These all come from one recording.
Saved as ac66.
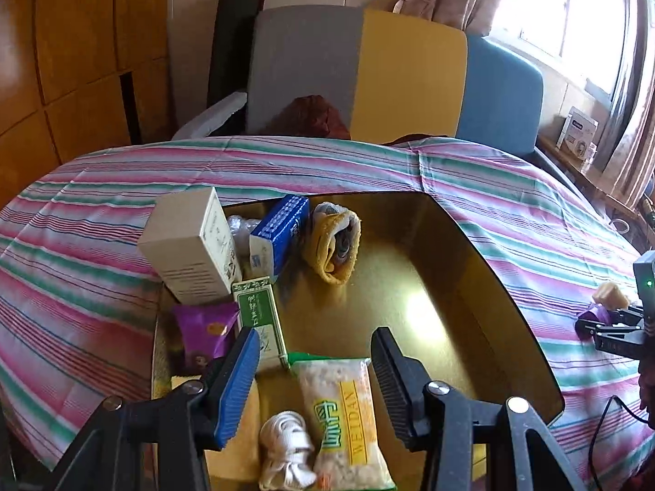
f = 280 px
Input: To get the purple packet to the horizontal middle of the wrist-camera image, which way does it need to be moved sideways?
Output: right
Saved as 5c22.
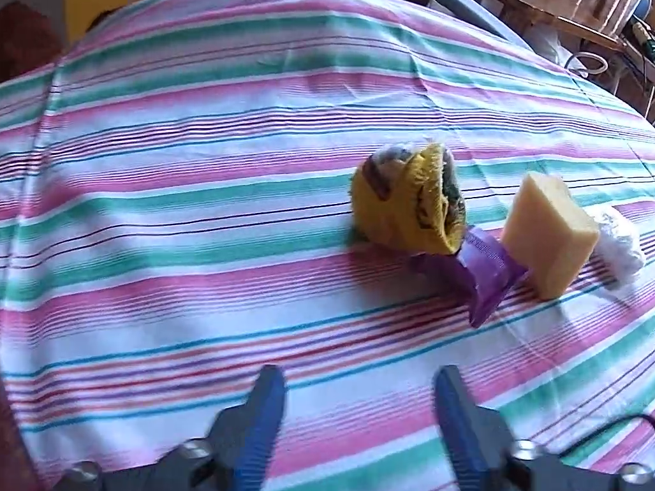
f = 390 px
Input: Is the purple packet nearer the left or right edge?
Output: right
